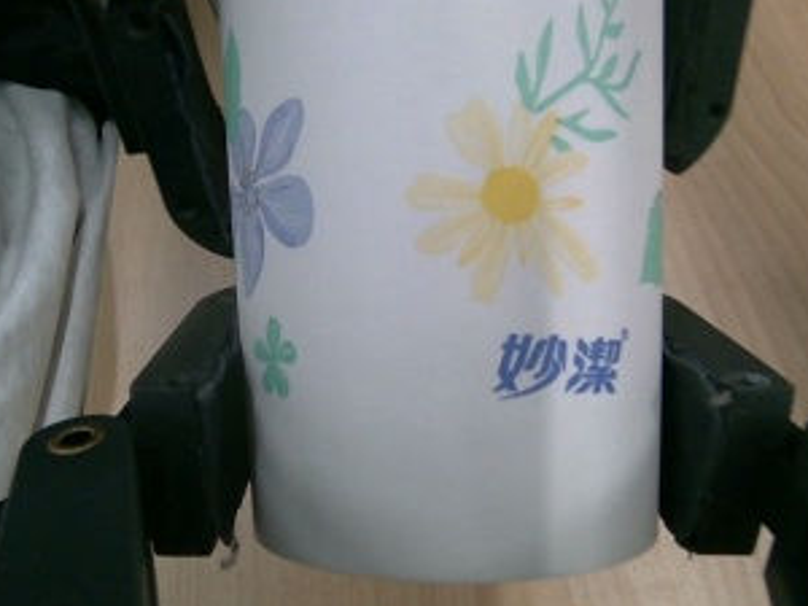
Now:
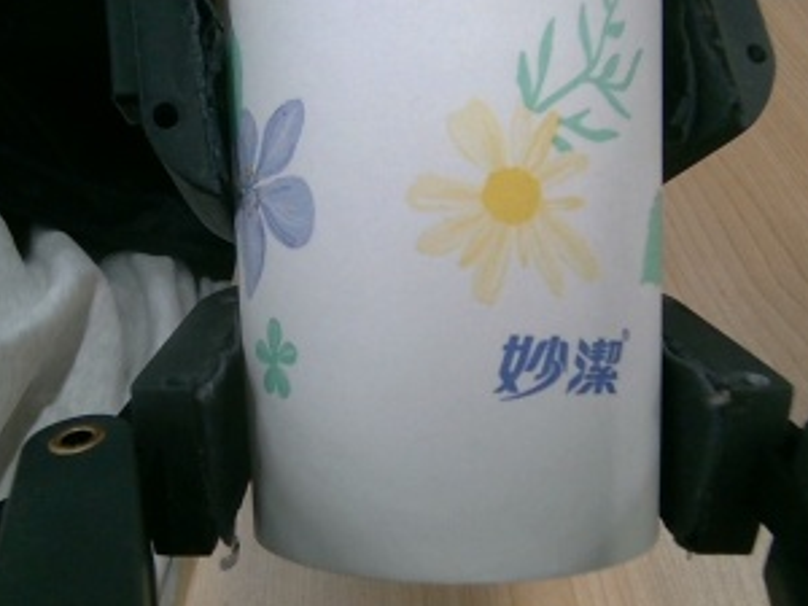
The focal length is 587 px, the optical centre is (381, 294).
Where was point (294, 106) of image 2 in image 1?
moved
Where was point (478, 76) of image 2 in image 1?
moved
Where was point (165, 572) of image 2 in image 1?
hidden
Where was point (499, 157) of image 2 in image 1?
moved
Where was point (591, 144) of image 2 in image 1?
moved
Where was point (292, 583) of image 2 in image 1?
hidden
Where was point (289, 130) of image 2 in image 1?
moved
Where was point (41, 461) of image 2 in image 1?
on the gripper
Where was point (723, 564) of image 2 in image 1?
hidden
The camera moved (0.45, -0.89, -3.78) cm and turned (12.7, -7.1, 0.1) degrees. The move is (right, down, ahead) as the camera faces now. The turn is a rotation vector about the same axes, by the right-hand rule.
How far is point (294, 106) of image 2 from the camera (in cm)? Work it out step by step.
In image 1: it moved, so can't triangulate
Estimated depth ≈ 6.6 cm
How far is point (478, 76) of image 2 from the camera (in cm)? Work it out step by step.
In image 1: it moved, so can't triangulate
Estimated depth ≈ 6.2 cm
